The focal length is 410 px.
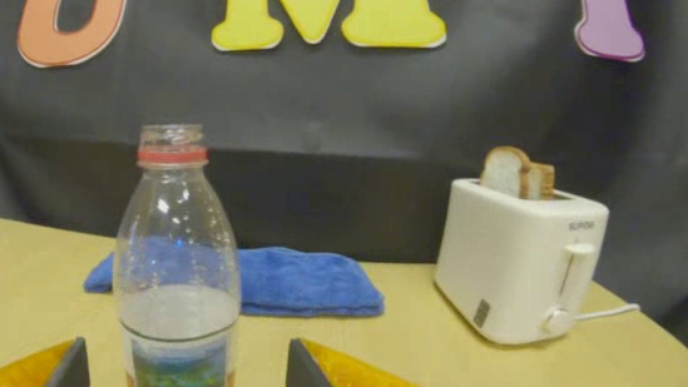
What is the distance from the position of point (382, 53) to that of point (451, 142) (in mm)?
171

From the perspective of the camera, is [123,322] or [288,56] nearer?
[123,322]

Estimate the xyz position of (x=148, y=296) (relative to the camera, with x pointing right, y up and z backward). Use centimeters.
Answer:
(-7.7, -5.0, -14.6)

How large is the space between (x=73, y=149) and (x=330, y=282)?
0.541 m

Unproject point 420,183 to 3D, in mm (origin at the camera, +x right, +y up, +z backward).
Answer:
(113, 15, -581)

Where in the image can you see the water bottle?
[176,299]

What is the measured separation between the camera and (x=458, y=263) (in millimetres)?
490

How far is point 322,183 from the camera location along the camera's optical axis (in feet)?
1.940

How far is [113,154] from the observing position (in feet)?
2.006

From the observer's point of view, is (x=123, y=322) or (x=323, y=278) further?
(x=323, y=278)

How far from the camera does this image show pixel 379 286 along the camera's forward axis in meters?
0.545

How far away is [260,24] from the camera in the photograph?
565mm

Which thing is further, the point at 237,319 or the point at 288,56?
the point at 288,56

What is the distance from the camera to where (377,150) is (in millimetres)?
572

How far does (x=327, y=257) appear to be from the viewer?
0.588m

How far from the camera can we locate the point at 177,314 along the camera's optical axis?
5.93 inches

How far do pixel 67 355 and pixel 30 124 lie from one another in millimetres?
766

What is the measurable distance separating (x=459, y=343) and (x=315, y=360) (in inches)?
12.45
